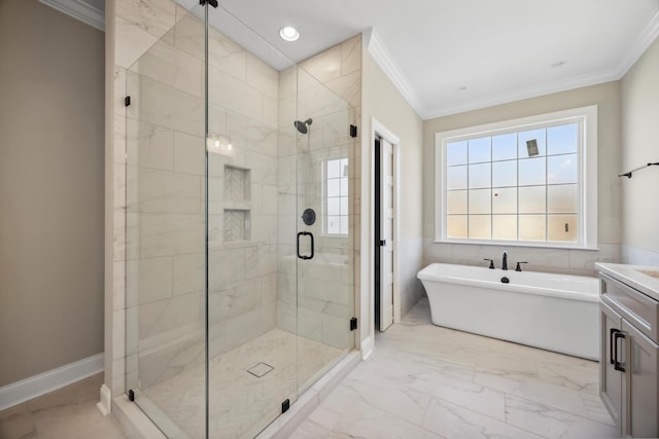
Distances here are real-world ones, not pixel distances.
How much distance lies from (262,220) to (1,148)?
5.33ft

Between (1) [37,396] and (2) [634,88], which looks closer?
(1) [37,396]

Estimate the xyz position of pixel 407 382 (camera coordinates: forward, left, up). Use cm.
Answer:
(196, -57, -119)

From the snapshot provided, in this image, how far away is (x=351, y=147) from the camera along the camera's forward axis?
2.32m

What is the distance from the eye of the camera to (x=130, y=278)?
1648mm

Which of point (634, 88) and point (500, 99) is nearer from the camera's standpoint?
point (634, 88)

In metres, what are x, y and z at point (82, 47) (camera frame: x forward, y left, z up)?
(1.94, 1.78, 1.24)

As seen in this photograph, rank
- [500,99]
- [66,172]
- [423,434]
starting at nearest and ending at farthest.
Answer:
[423,434], [66,172], [500,99]

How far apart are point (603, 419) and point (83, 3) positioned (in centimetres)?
427

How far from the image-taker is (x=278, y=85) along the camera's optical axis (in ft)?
7.89

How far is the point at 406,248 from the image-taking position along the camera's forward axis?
328 cm

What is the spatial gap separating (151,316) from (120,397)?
0.49 m

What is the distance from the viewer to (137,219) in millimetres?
1667

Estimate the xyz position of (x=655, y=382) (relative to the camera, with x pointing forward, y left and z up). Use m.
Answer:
(1.06, -1.29, -0.65)

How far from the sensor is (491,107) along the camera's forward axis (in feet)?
11.4

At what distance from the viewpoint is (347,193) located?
2314 mm

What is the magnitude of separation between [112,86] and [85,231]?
1089 millimetres

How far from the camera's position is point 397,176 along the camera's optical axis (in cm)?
301

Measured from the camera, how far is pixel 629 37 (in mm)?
2297

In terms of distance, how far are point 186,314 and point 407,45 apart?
281 cm

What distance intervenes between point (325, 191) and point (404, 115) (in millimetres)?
1711

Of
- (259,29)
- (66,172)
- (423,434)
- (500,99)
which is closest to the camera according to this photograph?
(423,434)

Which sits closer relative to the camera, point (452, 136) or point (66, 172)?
point (66, 172)
